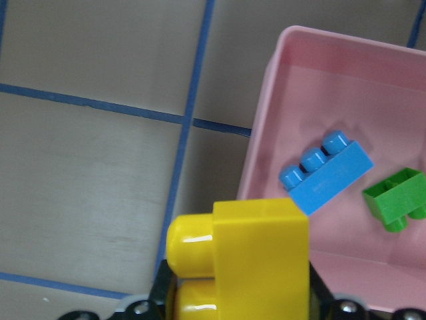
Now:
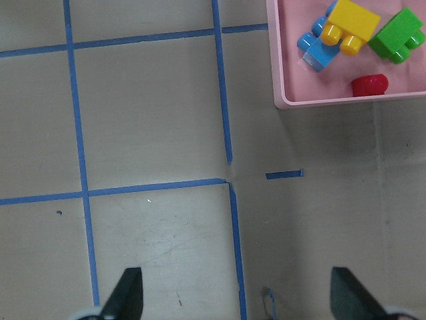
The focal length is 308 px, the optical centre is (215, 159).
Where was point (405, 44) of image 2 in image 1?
[408, 214]
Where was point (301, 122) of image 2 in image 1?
hidden
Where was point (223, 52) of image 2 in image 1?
[186, 149]
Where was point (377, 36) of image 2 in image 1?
[375, 199]
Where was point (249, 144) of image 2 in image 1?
hidden
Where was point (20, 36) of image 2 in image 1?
out of view
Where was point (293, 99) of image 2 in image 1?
hidden
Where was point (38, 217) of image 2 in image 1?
out of view
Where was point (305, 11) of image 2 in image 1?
[304, 125]
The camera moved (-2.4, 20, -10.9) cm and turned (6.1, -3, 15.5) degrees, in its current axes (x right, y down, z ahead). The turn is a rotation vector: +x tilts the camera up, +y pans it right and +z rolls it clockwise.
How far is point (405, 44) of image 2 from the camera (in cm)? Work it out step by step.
In image 1: (408, 214)
Lens distortion: small
With the camera's turn undone = (408, 214) rotated by (-6.1, 3, -15.5) degrees = (447, 191)
Disparity in y = 191 - 44 = 147 px
Pixels from centre = 191 - 159 = 32 px
Depth = (focal length * move down - pixels from centre * move ahead) / disparity = (308 * 20 - 32 * (-10.9)) / 147 = (6160 - (-348.8)) / 147 = 6508.8 / 147 = 44.3 cm
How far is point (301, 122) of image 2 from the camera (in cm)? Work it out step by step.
In image 1: hidden, so can't triangulate
Depth by eye: about 47.8 cm
